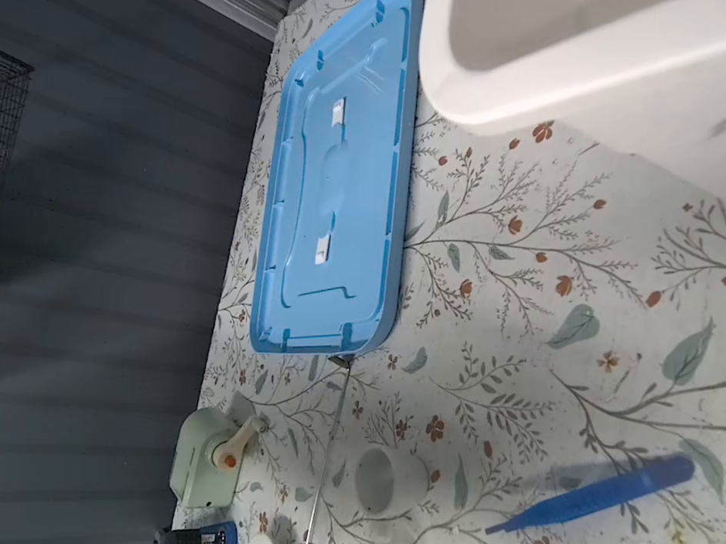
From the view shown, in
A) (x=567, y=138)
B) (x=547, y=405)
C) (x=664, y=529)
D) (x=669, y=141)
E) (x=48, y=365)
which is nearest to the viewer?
(x=669, y=141)

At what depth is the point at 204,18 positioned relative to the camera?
0.77 metres

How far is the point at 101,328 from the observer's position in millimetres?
696

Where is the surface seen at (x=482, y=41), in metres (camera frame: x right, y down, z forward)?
(0.035, -0.063, 0.153)

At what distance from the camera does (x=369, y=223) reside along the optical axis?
18.21 inches

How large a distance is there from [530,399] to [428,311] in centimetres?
10.9

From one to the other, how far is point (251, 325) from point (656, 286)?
1.445 feet

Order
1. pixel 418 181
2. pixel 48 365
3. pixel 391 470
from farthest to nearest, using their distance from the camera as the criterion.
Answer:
1. pixel 48 365
2. pixel 418 181
3. pixel 391 470

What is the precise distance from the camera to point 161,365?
0.74 metres

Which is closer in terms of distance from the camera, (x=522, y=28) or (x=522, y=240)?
(x=522, y=28)

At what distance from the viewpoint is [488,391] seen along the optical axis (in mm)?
325

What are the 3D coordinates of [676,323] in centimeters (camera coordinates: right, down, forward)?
(15.1, 2.3, 24.1)

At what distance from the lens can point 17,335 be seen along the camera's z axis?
0.64m

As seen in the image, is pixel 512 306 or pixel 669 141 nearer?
pixel 669 141

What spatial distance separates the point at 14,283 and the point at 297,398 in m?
0.38

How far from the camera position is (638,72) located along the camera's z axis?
0.10 m

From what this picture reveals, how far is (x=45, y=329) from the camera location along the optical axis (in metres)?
0.66

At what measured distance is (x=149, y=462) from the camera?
735mm

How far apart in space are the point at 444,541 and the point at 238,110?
65.2 cm

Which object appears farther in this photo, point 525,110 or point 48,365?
point 48,365

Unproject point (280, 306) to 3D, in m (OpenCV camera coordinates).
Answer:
(-0.089, 0.036, 0.573)

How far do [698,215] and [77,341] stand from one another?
69.0 cm

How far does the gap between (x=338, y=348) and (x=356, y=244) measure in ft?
0.29
